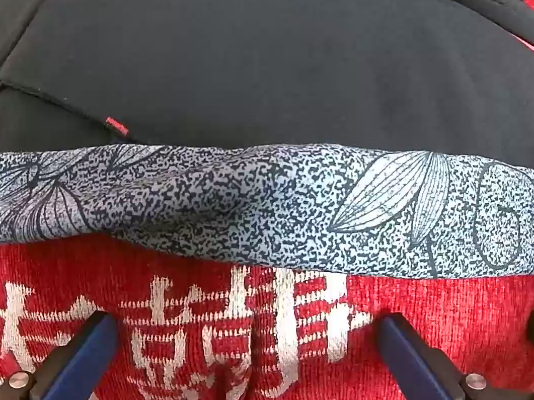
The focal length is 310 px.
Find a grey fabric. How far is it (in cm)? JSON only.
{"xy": [312, 206], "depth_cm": 8.8}
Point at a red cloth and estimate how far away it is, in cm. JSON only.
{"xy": [273, 354], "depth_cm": 11.0}
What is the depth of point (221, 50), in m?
0.103
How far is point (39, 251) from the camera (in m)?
0.104
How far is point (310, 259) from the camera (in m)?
0.092
